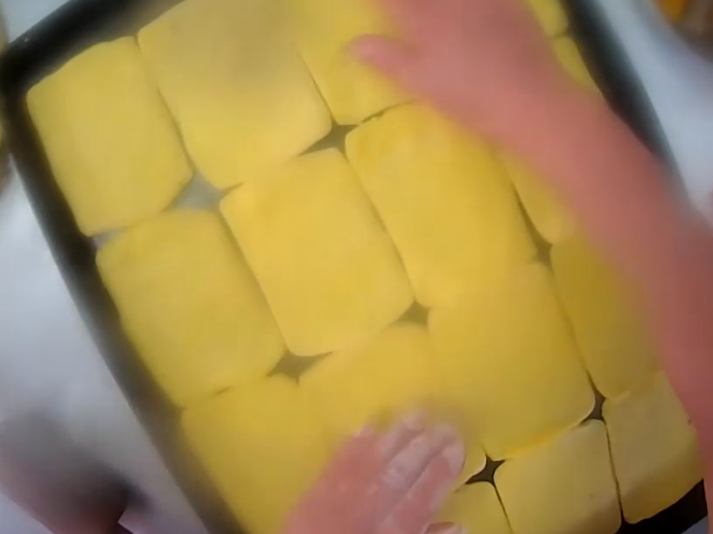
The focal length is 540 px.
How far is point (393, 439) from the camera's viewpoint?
31.3 centimetres

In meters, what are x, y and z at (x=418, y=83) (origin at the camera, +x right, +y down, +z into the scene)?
(0.042, -0.120, 0.340)

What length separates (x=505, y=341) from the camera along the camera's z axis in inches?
14.65

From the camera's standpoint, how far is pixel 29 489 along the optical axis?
1.095ft

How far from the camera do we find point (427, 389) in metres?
0.374

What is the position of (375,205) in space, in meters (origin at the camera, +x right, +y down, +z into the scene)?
(0.013, -0.041, 0.361)

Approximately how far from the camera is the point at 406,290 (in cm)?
36.7

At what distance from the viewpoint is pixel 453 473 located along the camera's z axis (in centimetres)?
29.0

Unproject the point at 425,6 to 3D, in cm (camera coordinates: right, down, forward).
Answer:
(4.8, -17.3, 32.7)

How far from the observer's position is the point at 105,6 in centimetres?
30.9

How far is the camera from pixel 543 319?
37.2 centimetres

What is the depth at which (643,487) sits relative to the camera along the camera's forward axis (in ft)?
1.280
